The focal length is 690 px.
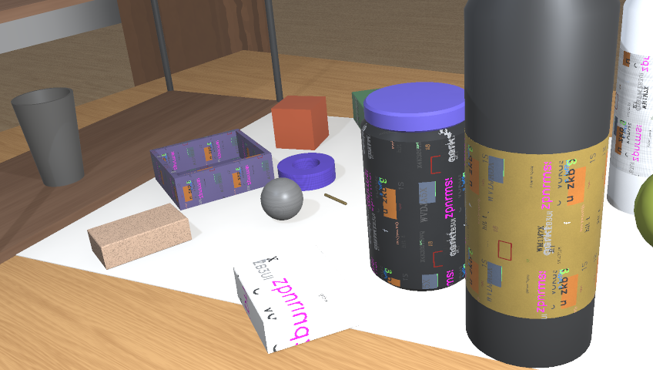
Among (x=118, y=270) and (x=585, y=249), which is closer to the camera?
(x=585, y=249)

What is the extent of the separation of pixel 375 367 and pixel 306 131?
428 millimetres

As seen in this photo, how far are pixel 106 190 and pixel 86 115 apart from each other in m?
0.357

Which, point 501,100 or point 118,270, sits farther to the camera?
point 118,270

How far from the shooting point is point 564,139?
0.397 metres

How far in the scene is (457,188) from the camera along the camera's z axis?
0.523m

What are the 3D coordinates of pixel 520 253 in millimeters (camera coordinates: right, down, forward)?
(121, 43, 432)

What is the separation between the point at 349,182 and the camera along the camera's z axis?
768mm

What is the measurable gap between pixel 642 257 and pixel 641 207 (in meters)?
0.046

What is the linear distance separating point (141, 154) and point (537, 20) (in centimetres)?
61.7

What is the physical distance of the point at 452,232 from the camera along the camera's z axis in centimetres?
53.6

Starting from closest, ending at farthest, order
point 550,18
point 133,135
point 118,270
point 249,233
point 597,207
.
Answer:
1. point 550,18
2. point 597,207
3. point 118,270
4. point 249,233
5. point 133,135

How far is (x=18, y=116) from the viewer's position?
76.9cm

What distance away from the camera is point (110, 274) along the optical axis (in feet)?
2.060

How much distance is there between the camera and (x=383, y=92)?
0.549 metres

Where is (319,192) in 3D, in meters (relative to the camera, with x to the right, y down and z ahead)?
(-0.007, 0.008, 0.751)

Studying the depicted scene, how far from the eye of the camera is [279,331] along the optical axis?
49.9 centimetres
